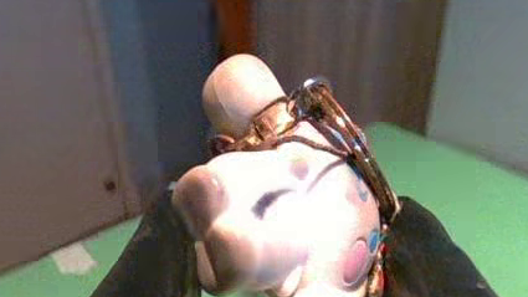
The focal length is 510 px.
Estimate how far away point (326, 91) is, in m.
0.089
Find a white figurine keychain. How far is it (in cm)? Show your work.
Location: (288, 213)
Edge pixels: (173, 197), (381, 256)
Size in the image = √((381 − 173)² + (256 − 197)²) = 216 px
Physical size ≈ 3.6 cm
Distance = focal length × physical size / size in the image = 510 × 3.6 / 216 = 8.5 cm
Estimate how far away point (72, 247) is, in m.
0.529
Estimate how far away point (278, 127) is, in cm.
8.8
